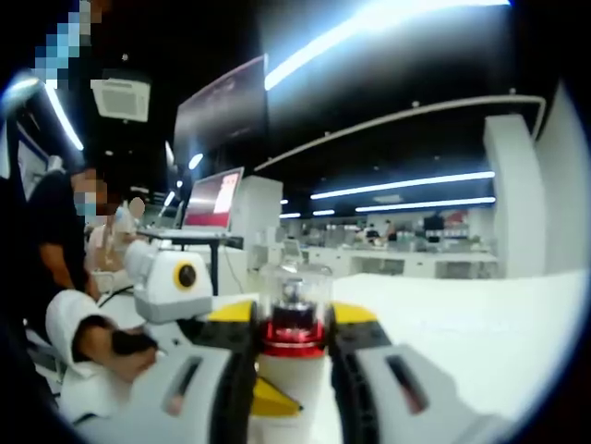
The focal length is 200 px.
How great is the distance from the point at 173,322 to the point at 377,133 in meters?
3.54

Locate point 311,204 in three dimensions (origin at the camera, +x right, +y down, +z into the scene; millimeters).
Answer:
(500, -417, 5446)

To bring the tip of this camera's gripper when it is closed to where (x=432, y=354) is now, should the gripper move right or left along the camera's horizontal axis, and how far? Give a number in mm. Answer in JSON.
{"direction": "right", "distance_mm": 210}

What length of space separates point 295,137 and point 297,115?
26.64 inches

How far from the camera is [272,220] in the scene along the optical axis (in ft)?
17.09

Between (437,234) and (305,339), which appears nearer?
(305,339)

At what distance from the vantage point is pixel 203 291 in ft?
0.57

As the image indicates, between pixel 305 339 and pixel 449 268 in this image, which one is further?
pixel 449 268

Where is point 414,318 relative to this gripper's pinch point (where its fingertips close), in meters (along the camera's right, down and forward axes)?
(0.275, 0.180, 0.223)

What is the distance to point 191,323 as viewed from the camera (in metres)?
0.16

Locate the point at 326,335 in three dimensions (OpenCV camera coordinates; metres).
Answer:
(0.016, 0.057, 0.083)

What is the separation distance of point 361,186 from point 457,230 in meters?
2.93

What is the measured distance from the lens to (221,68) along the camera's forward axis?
63.67 inches

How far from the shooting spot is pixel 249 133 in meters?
0.62

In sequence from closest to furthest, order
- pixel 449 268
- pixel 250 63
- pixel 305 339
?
pixel 305 339 < pixel 250 63 < pixel 449 268

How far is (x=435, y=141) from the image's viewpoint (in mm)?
2546

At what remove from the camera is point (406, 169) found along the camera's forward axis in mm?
3896

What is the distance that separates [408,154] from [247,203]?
3997 mm

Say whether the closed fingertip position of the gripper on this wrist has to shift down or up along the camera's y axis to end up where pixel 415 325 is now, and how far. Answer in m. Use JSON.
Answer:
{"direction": "down", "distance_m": 0.175}

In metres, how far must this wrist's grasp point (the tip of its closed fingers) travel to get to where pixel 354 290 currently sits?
0.62

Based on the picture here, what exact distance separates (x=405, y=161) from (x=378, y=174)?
978 millimetres

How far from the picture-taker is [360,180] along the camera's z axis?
200.26 inches

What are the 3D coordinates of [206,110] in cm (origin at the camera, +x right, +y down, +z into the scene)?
(-39.4, -49.1, 70.7)

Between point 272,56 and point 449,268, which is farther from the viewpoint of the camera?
point 449,268

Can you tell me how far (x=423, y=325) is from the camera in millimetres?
307

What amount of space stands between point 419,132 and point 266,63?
3.05 metres

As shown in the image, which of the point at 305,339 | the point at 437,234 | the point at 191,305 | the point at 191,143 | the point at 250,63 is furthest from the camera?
the point at 437,234
